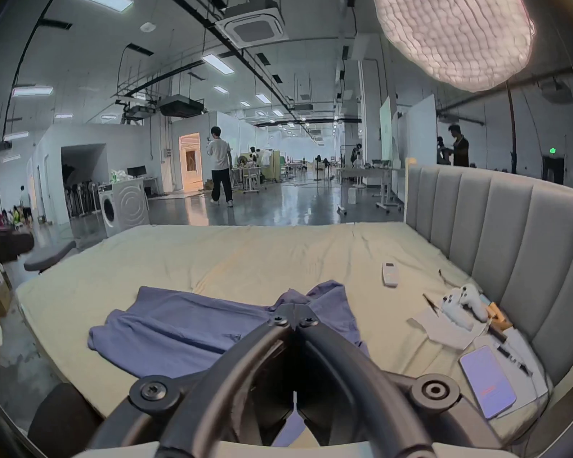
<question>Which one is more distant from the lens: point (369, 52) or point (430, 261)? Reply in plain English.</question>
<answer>Between point (369, 52) and point (430, 261), the greater distance from the camera belongs to point (369, 52).</answer>
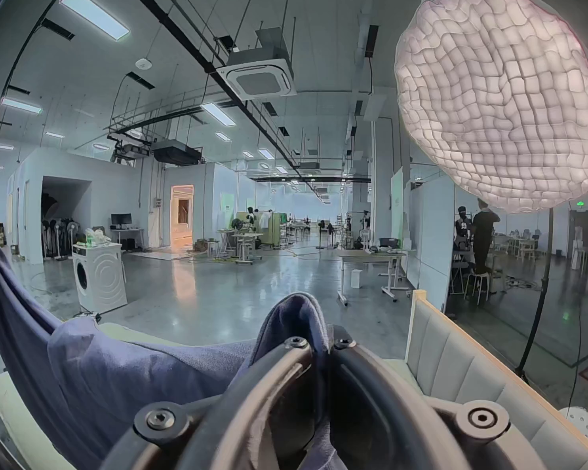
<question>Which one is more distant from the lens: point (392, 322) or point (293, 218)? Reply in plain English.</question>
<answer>Between point (392, 322) and point (293, 218), the greater distance from the camera belongs to point (293, 218).</answer>
